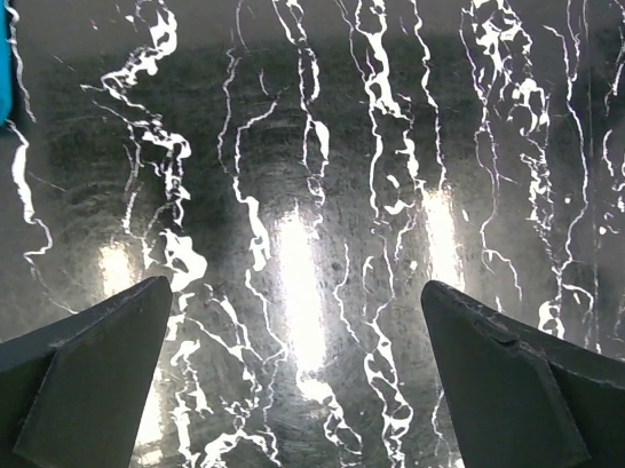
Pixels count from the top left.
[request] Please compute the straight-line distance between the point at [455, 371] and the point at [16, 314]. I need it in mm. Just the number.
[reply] 276
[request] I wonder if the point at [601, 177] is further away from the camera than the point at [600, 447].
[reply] Yes.
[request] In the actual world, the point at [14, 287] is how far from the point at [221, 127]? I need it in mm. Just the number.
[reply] 168
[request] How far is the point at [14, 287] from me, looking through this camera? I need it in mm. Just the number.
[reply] 276
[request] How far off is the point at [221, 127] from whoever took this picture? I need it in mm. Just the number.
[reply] 303
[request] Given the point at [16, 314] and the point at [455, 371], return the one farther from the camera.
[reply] point at [16, 314]
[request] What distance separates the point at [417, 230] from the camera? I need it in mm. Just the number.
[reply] 352
